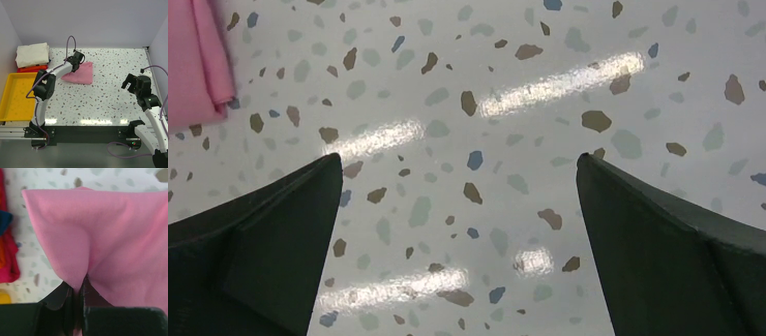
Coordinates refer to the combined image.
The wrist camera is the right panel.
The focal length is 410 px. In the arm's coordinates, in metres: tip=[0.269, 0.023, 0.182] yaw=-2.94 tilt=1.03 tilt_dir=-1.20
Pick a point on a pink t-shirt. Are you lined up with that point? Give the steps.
Pink t-shirt: at (169, 16)
Going straight down, the gripper lands at: (519, 166)
Error right in the picture: about -0.342 m
Error up in the picture: about 0.149 m
Picture right, in the arm's axes = (cos(yaw), sin(yaw)) = (cos(-2.94), sin(-2.94)) = (-0.980, -0.200)
Picture up, in the arm's axes = (-sin(yaw), cos(yaw)) = (0.200, -0.980)
Move = error right * picture right + error up * picture up = -0.342 * (-0.980, -0.200) + 0.149 * (0.200, -0.980) = (0.365, -0.078) m
Target = tip + move = (0.269, 0.023) + (0.365, -0.078) = (0.634, -0.055) m
Distance to move = sqrt(0.365^2 + (-0.078)^2) = 0.373 m
Lined up (within 0.02 m)? 0.373 >= 0.02, so no
